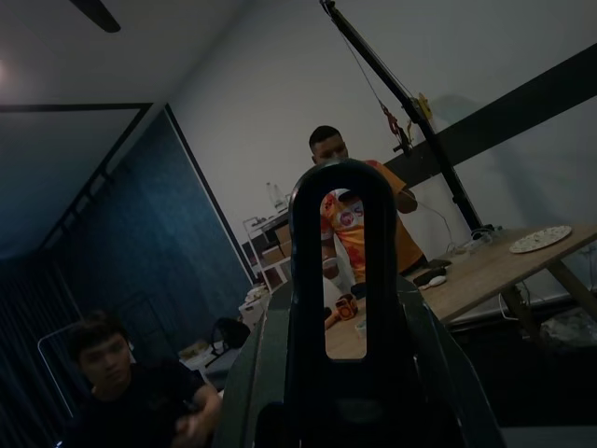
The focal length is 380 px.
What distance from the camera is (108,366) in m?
1.04

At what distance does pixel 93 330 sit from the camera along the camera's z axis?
1.03m

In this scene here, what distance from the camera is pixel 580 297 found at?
1.07m

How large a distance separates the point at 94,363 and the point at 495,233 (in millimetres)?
1409

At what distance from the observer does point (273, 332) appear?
78 mm

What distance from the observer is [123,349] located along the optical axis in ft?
3.54

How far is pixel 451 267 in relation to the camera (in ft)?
4.46

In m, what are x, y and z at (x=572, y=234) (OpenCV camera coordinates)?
(0.769, 0.031, 1.073)

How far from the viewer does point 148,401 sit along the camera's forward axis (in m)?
1.13

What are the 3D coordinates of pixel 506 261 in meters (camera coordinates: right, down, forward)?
(0.614, 0.115, 1.134)

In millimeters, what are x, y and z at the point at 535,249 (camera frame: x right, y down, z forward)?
(680, 76, 1098)

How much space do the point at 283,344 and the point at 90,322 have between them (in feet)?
3.79

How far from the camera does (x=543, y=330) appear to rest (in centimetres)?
168.3

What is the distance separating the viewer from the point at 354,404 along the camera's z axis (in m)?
0.08
